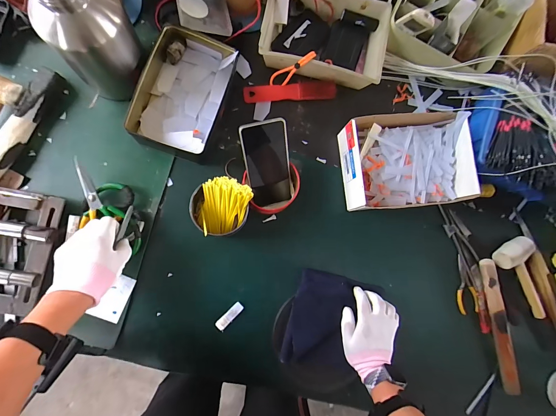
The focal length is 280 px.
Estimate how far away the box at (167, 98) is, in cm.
52.4
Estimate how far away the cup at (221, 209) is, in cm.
51.1
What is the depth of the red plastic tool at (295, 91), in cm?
58.3
